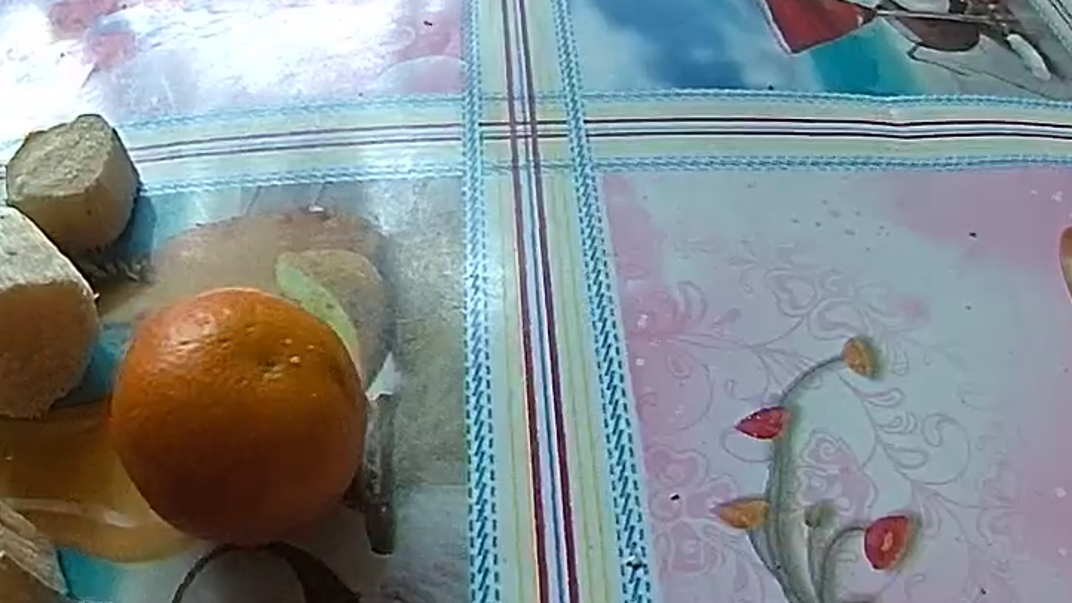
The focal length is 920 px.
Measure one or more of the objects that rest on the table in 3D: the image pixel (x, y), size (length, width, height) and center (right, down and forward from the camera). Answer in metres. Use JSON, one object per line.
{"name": "orange fruit", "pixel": [238, 415], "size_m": [0.030, 0.029, 0.026], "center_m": [-0.037, 0.018, 0.115]}

